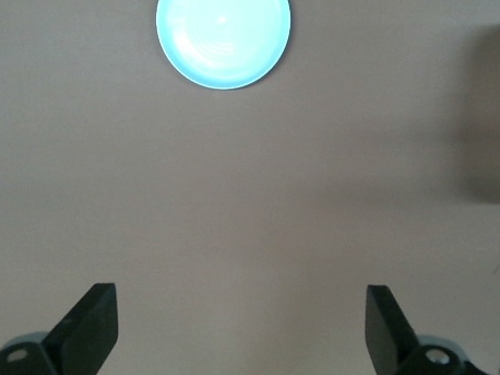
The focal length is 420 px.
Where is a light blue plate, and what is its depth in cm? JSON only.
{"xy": [224, 10], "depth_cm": 58.3}
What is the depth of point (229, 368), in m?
0.68
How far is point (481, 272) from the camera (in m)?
0.64
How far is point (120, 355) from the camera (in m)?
0.69
